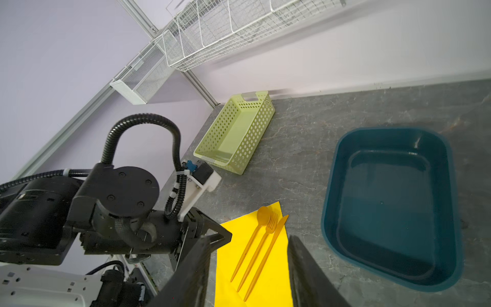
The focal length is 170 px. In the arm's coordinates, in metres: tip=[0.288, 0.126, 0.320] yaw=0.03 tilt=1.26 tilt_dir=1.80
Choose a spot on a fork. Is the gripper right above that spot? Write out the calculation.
Fork: at (271, 225)
Going straight down, the gripper lands at: (342, 290)
Error right in the picture ≈ -0.116 m
Error up in the picture ≈ 0.123 m
Picture right, in the arm's axes = (cos(yaw), sin(yaw)) = (cos(0.03), sin(0.03)) = (1.000, 0.030)
Picture up, in the arm's axes = (-sin(yaw), cos(yaw)) = (-0.030, 1.000)
Move = error right × picture right + error up × picture up = -0.116 × (1.000, 0.030) + 0.123 × (-0.030, 1.000) = (-0.120, 0.120) m
Target = tip + move = (0.288, 0.126) + (-0.120, 0.120) = (0.168, 0.246) m
Distance to move = √((-0.120)² + 0.120²) = 0.170 m
Lined up (within 0.02 m)? 0.170 ≥ 0.02, so no
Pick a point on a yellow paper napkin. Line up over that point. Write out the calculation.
Yellow paper napkin: at (271, 292)
Going straight down, the gripper lands at: (342, 290)
Error right in the picture ≈ -0.133 m
Error up in the picture ≈ 0.004 m
Picture right, in the arm's axes = (cos(yaw), sin(yaw)) = (cos(0.03), sin(0.03)) = (1.000, 0.030)
Picture up, in the arm's axes = (-sin(yaw), cos(yaw)) = (-0.030, 1.000)
Move = error right × picture right + error up × picture up = -0.133 × (1.000, 0.030) + 0.004 × (-0.030, 1.000) = (-0.133, 0.000) m
Target = tip + move = (0.288, 0.126) + (-0.133, 0.000) = (0.155, 0.126) m
Distance to move = √((-0.133)² + 0.000²) = 0.133 m
Lined up to begin with (within 0.02 m)? 0.133 ≥ 0.02, so no
